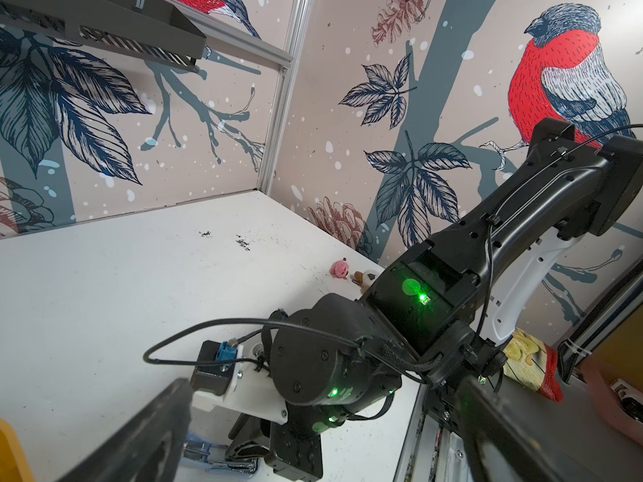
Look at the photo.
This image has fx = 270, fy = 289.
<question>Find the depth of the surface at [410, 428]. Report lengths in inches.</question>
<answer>16.9 inches</answer>
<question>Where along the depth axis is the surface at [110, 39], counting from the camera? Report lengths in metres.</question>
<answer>0.398 metres</answer>
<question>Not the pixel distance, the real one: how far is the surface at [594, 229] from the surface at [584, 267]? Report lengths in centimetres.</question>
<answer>45.5 centimetres</answer>
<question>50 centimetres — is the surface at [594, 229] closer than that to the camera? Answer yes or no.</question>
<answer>yes</answer>
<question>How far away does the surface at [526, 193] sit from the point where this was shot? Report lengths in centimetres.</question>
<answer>25.0 centimetres</answer>
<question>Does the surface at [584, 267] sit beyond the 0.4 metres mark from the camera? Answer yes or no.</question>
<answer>yes</answer>
